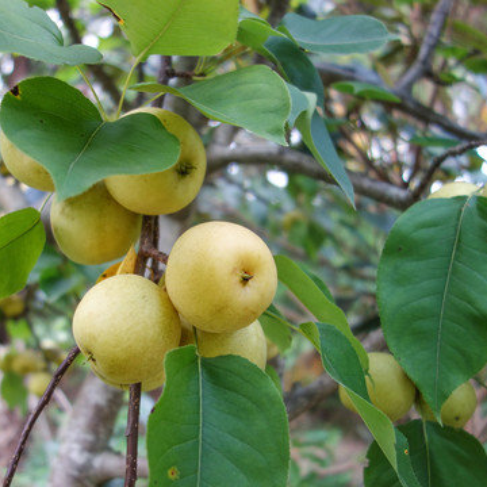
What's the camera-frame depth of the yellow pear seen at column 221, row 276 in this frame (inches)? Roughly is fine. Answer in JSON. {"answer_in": 12}
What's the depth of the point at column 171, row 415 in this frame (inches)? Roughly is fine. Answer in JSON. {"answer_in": 12}
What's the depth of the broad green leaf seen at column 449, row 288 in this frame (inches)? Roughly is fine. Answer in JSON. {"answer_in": 14}
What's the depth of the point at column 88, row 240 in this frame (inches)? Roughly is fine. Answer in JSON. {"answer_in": 14}
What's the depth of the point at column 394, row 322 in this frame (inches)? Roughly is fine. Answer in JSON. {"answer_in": 14}
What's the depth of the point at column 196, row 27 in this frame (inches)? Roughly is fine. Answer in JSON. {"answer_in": 12}
